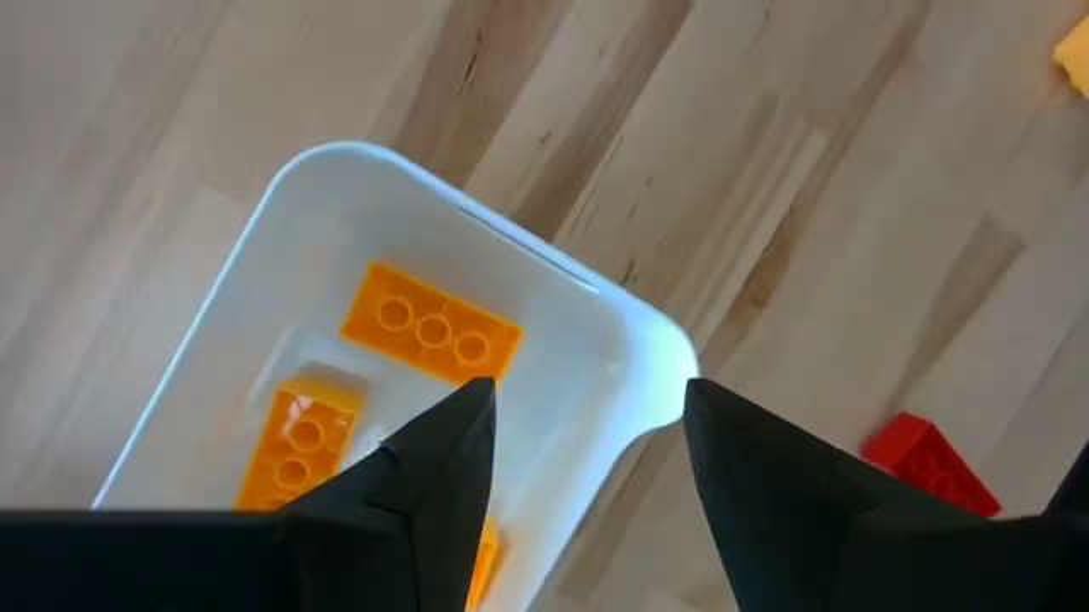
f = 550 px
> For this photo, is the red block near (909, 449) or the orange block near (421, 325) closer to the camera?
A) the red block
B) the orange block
B
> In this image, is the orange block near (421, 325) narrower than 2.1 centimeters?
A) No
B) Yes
A
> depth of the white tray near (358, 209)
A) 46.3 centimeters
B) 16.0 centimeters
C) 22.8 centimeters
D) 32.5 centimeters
C
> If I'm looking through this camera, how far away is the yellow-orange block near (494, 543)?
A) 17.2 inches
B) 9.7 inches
B
